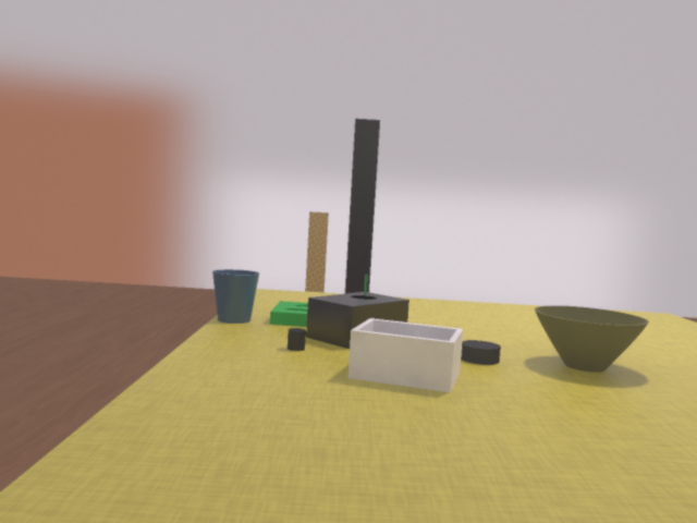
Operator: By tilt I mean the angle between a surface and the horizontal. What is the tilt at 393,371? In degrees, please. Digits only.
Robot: 90
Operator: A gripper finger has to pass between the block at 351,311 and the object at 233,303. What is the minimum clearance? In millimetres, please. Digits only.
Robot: 128
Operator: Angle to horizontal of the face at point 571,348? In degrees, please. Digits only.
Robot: 56
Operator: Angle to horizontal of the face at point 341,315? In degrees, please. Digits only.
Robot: 90
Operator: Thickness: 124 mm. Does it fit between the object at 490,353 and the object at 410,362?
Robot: nope
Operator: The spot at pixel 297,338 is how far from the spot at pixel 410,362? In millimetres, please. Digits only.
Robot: 203
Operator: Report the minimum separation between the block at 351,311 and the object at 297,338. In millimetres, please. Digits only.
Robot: 53
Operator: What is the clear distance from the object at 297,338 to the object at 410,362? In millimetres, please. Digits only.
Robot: 98
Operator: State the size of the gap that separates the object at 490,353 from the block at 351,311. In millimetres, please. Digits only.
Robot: 122
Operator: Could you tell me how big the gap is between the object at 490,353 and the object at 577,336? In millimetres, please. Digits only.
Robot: 66
